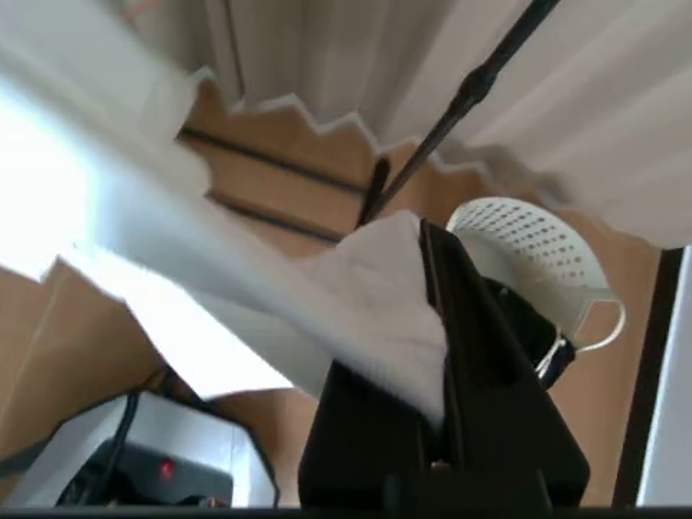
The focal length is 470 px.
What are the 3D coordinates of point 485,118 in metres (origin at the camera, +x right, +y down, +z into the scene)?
(0.333, -0.335, 1.099)

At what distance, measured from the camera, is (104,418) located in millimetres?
944

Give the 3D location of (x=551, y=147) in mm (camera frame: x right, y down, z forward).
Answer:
(513, -278, 1134)

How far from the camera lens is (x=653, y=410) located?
133.5 centimetres

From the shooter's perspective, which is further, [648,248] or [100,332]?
[648,248]

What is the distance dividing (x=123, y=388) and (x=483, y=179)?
3.867ft

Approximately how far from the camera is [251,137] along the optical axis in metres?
1.364

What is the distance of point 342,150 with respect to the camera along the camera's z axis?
1.400 m

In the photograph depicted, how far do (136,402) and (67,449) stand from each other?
144 millimetres

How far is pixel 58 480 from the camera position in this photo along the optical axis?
3.051 ft

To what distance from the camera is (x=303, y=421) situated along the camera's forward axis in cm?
126.0

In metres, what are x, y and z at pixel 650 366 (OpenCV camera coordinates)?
(0.955, 0.337, 1.396)

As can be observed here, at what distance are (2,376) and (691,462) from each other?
1.768 metres

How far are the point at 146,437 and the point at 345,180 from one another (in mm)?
826

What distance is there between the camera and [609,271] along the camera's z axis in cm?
147.6

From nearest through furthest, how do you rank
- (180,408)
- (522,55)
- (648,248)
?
1. (522,55)
2. (180,408)
3. (648,248)

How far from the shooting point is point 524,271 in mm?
1350

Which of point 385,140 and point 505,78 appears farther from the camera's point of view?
point 385,140

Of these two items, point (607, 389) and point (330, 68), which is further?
point (607, 389)

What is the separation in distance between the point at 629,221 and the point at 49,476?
163.0 centimetres

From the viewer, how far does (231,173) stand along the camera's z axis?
1.340 meters

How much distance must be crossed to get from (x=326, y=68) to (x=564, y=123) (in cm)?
55.1

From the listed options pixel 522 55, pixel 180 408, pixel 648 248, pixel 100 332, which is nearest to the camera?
pixel 522 55
